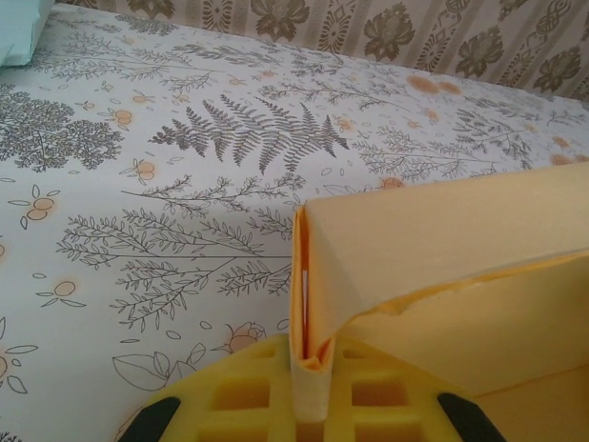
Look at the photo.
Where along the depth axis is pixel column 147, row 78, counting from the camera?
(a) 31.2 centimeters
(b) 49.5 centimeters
a
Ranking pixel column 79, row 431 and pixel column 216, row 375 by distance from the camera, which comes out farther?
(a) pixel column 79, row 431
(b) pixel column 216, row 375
a
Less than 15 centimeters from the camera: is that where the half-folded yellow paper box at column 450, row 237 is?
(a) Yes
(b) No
a
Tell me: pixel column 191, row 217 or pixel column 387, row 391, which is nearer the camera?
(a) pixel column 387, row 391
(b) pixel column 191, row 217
a
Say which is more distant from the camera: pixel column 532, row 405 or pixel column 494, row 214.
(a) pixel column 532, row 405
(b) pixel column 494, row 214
a
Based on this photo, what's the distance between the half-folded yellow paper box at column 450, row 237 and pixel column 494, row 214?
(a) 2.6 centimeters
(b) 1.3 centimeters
b
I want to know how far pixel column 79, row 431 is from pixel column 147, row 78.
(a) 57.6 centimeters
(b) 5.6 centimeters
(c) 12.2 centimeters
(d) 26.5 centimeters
d
